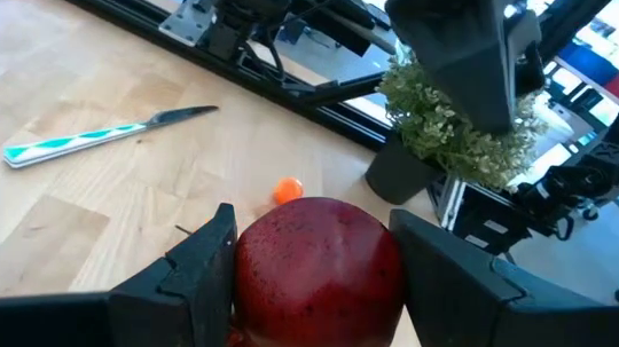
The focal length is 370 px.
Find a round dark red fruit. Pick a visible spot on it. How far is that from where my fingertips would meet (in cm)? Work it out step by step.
Where the fingertips would meet: pixel (316, 223), depth ≈ 11.0 cm
Round dark red fruit: pixel (318, 253), depth ≈ 8.4 cm
Ahead = object depth - fingertip depth = 8.4 - 11.0 = -2.6 cm
Right of the fingertips ≈ -0.2 cm
Down from the fingertips ≈ 0.3 cm
Distance = √(ahead² + right² + down²) = √((-2.6)² + (-0.2)² + 0.3²) = 2.6 cm
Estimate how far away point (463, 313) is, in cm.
7.2
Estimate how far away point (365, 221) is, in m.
0.09
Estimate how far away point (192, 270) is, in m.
0.07
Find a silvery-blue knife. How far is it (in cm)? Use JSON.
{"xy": [24, 155], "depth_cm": 26.8}
